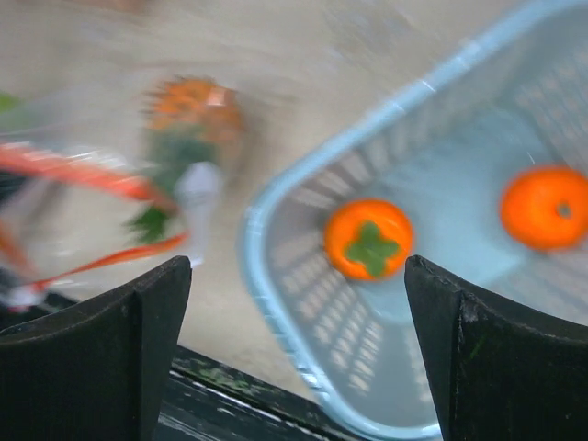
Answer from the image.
Question: Give the pixel coordinates of a leaf-capped fruit. If something is missing from the image, reply 'None'.
Answer: (369, 241)

Question: Find the depth of the point at (537, 236). Measure in cm.
Answer: 31.0 cm from the camera.

